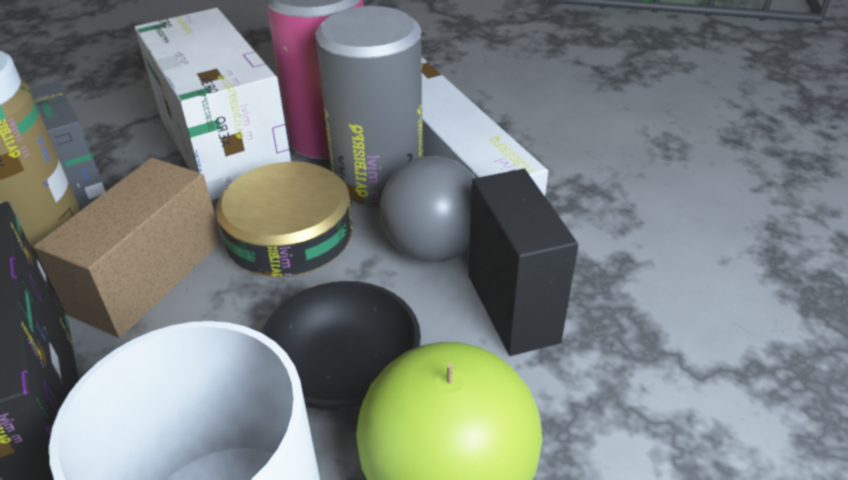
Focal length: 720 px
- The ball at (428, 208) — depth? Report lengths in cm. Round it. Digits only.
= 42
- What's the length of the vector from the spot at pixel (537, 207) to the bowl at (342, 339)? Report lengths in cm. Round it. Digits only.
= 13
- How far is the bowl at (342, 339) from where the picture was taken? Report lengths in cm. Round it. Digits only.
= 41
- Does the spot at pixel (147, 464) appear closer to the camera than the spot at pixel (68, 265) in this picture? Return a boolean.
= True
- So how far away from us is the can at (371, 96) in this picture? Report lengths in cm. Round it. Digits only.
= 45
- which is nearer, the box at (214, 96) or the spot at pixel (175, 460)
= spot at pixel (175, 460)
- In the actual world, the ball at (428, 208) is how far from the box at (214, 96)? Report lengths in cm. Round it. Digits only.
= 17
